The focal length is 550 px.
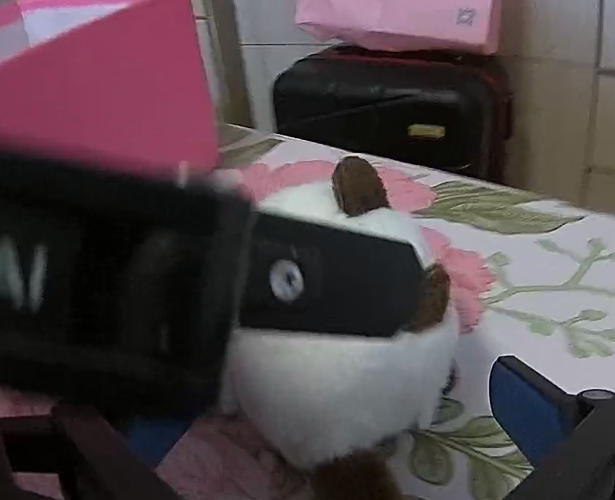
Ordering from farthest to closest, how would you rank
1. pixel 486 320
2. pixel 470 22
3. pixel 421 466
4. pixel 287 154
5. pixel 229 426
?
1. pixel 470 22
2. pixel 287 154
3. pixel 486 320
4. pixel 229 426
5. pixel 421 466

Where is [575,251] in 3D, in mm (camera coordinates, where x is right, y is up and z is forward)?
(119, -1, 230)

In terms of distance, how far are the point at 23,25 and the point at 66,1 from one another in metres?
0.073

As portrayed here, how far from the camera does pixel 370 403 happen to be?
0.141 metres

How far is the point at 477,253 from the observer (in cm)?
23.8

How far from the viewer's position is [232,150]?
34.1cm

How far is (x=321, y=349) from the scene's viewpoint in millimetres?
139

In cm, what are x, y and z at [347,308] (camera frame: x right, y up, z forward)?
(0.7, -1.0, 9.7)

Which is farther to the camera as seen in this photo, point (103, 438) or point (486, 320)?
point (486, 320)

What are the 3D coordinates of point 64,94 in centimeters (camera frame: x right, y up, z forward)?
(-10.9, 6.8, 22.6)

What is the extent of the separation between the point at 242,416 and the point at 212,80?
4.102 feet

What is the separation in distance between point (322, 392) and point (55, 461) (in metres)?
0.073

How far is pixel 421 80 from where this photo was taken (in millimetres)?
765

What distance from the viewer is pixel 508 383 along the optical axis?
0.122m

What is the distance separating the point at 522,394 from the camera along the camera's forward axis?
115mm

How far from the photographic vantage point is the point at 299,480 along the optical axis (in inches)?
6.42

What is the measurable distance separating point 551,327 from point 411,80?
0.637m

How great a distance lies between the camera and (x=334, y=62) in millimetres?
850

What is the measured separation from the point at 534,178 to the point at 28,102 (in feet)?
3.067

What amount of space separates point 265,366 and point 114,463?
7.6cm

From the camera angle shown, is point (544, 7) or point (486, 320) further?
point (544, 7)

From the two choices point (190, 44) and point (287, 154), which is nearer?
point (190, 44)

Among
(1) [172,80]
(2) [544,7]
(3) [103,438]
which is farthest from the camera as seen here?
(2) [544,7]
